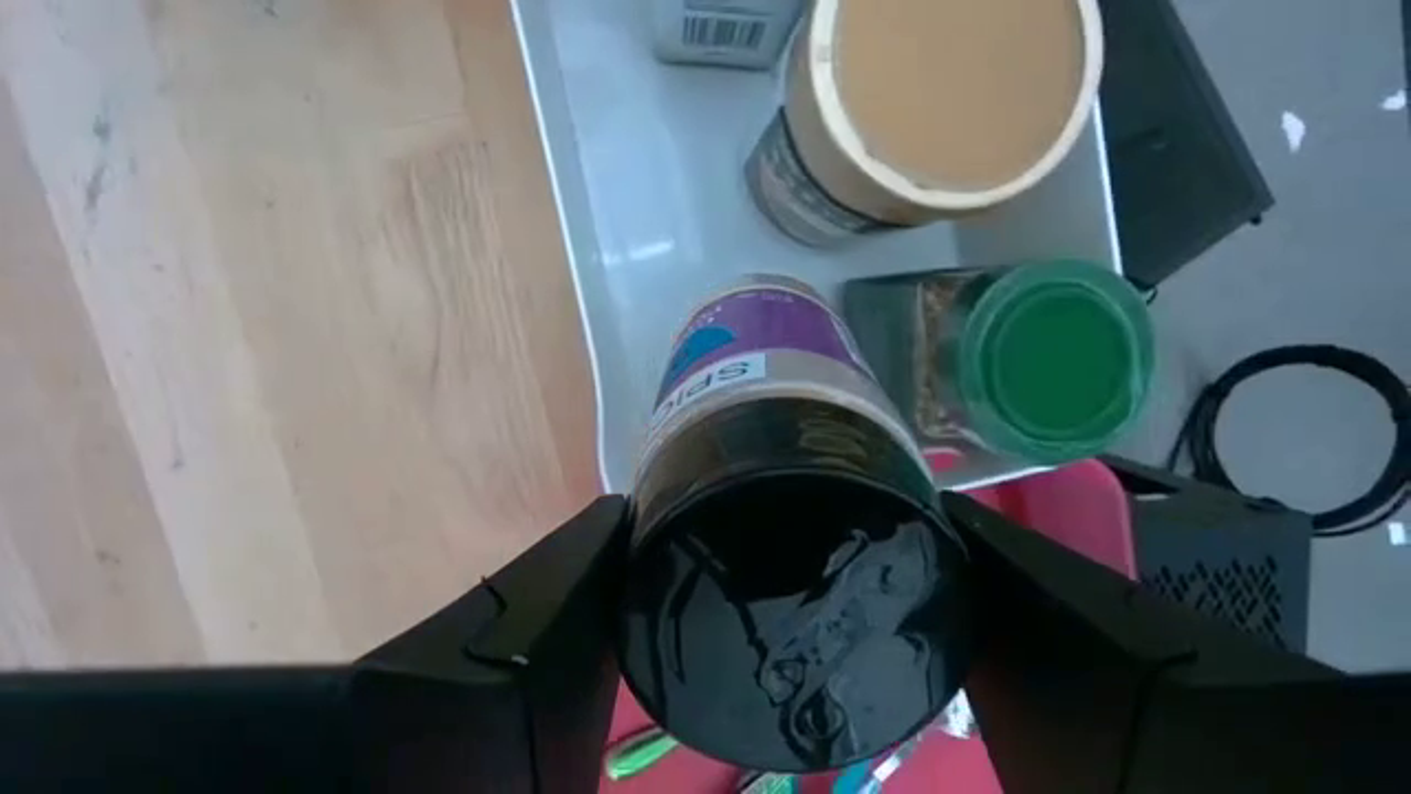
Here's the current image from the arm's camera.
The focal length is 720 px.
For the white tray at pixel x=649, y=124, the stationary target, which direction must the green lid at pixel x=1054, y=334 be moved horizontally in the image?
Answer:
left
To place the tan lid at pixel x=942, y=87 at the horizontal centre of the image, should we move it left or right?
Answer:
left
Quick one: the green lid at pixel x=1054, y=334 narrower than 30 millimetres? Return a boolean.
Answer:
false
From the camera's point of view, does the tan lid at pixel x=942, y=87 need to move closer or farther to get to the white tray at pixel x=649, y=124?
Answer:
farther
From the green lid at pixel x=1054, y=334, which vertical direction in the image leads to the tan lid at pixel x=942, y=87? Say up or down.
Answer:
up
